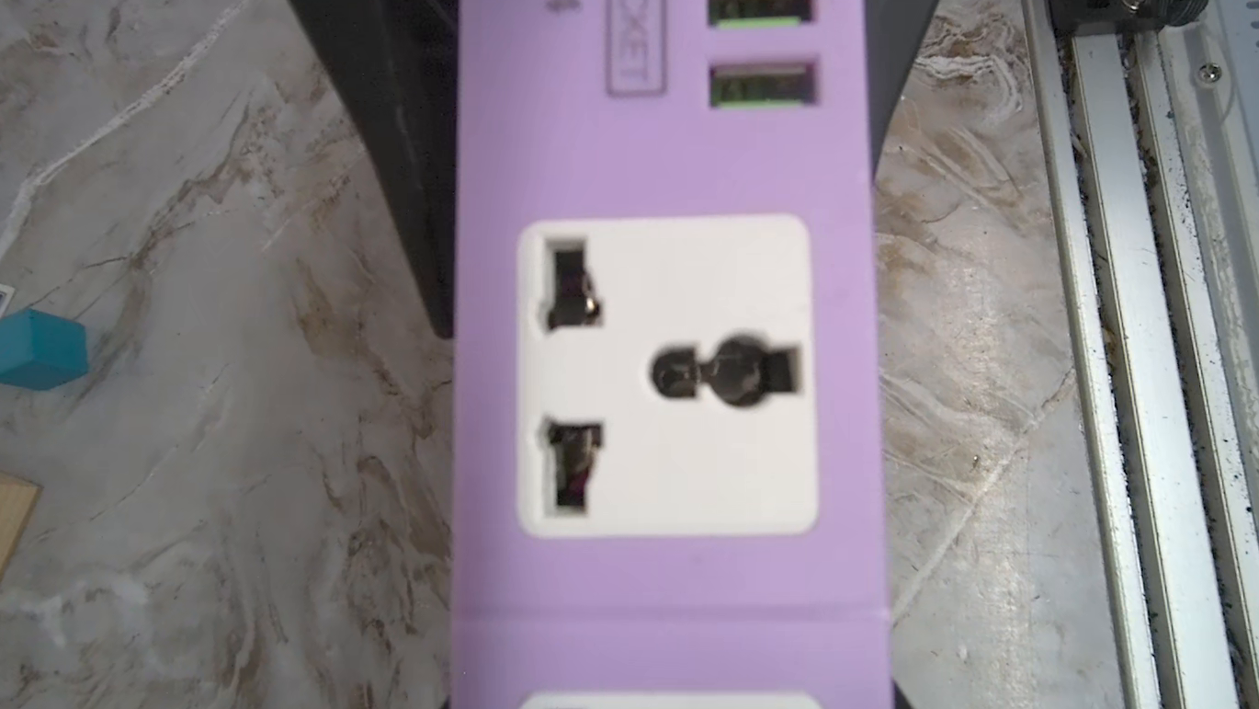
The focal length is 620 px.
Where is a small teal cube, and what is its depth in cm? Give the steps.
Position in the image: (35, 348)
Endpoints: (34, 310), (34, 389)
Size in pixels = 389 − 310 = 79 px
Real size ≈ 4.0 cm
Depth = focal length × real size ÷ size in pixels = 620 × 4.0 ÷ 79 = 31.4 cm
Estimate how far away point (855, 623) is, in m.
0.065
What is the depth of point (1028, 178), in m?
0.311
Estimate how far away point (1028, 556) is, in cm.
27.0
